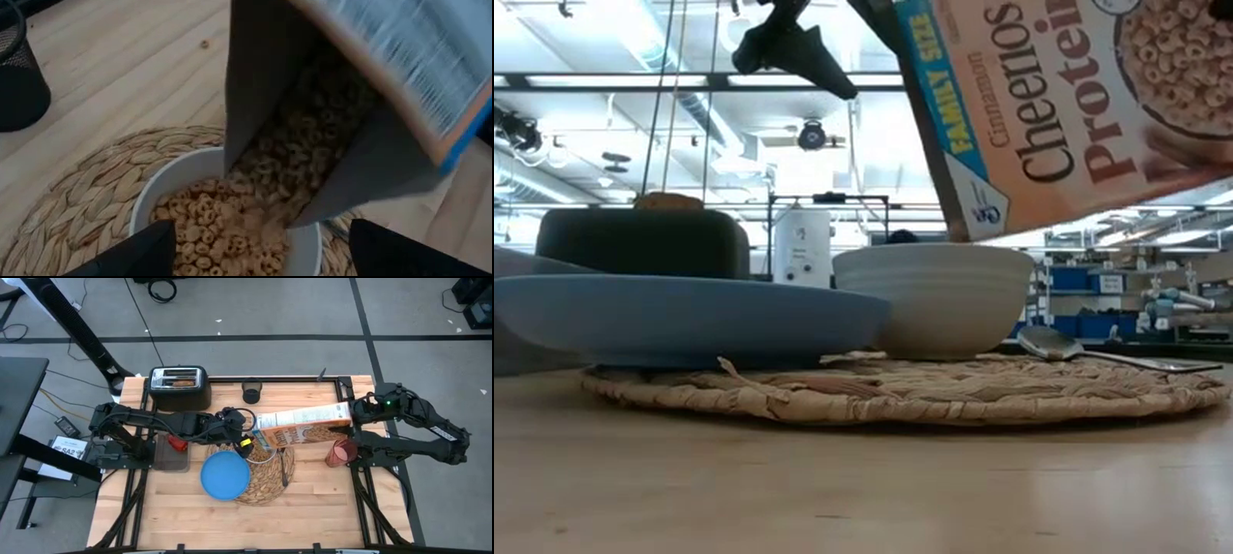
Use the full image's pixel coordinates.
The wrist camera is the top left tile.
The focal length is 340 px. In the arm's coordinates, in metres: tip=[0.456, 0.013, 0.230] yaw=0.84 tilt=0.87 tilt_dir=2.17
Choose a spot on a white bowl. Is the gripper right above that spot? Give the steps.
White bowl: pixel (228, 260)
Where the gripper would land: (269, 236)
Gap right in the image ≈ 0.027 m, ignoring height (the point only appears left of the landing spot because of the viewpoint)
Gap up in the image ≈ 0.033 m, ignoring height (the point only appears below the landing spot because of the viewpoint)
Image right, in the arm's axes = (cos(yaw), sin(yaw)) = (cos(0.84), sin(0.84)) = (0.667, 0.745)
Image up, in the arm's axes = (-sin(yaw), cos(yaw)) = (-0.745, 0.667)
Move = gap right * image right + gap up * image up = 0.027 * (0.667, 0.745) + 0.033 * (-0.745, 0.667) = (-0.007, 0.042) m
New position = tip + move = (0.456, 0.013) + (-0.007, 0.042) = (0.449, 0.055) m
Length of the move = sqrt((-0.007)^2 + 0.042^2) = 0.043 m
Lined up (within 0.02 m)? 0.043 >= 0.02, so no
